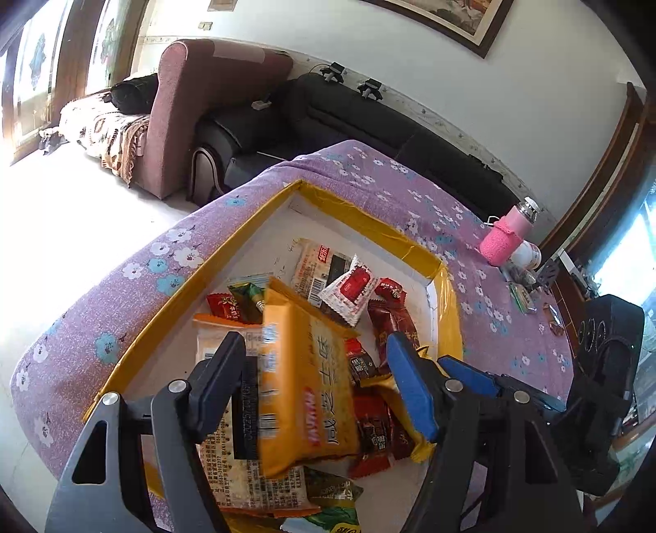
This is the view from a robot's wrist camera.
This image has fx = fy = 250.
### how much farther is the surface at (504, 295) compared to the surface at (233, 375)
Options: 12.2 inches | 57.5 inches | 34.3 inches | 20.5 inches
12.2 inches

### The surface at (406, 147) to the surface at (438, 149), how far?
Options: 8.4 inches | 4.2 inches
8.4 inches

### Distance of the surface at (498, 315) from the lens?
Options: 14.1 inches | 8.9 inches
14.1 inches

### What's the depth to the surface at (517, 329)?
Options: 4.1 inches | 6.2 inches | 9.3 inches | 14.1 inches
14.1 inches

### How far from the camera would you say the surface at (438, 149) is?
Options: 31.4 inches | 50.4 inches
50.4 inches

